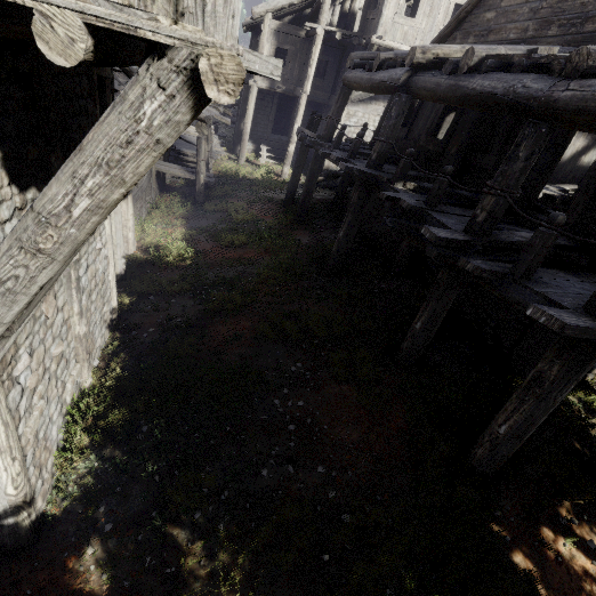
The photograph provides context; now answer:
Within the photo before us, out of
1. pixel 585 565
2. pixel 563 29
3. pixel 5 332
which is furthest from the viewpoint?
pixel 563 29

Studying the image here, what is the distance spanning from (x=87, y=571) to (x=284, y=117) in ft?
93.6

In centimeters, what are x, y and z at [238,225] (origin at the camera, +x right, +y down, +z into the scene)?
(-251, -293, 1493)

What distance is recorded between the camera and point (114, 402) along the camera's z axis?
6499mm

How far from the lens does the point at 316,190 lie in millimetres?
20082

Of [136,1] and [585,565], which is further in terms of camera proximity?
[585,565]

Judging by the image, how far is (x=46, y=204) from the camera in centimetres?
272

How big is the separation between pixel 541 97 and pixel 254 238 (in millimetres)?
8859

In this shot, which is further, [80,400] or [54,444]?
[80,400]

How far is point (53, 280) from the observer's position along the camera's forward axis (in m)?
3.73

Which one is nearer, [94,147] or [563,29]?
[94,147]

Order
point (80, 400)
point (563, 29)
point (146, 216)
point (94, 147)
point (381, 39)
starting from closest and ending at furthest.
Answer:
1. point (94, 147)
2. point (80, 400)
3. point (563, 29)
4. point (146, 216)
5. point (381, 39)

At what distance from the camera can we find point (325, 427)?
5965 millimetres

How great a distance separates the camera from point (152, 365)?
7.36 m

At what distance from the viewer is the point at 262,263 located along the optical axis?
35.5 ft

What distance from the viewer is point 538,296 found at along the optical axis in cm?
494

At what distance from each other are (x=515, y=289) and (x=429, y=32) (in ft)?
59.3

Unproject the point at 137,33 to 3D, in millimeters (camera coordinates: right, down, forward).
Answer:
(-1015, -1650, 2305)

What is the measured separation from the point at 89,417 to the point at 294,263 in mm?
6847

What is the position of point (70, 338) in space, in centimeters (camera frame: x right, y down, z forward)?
(-379, 68, 577)

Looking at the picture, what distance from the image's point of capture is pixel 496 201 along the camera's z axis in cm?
604

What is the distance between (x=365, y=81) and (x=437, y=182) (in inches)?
213

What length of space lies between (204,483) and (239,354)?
9.54ft
